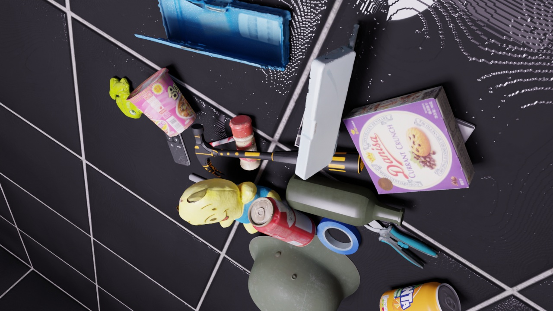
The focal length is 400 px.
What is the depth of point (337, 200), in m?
0.676
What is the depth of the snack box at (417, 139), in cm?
58.6
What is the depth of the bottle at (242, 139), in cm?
76.3
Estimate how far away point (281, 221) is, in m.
0.744
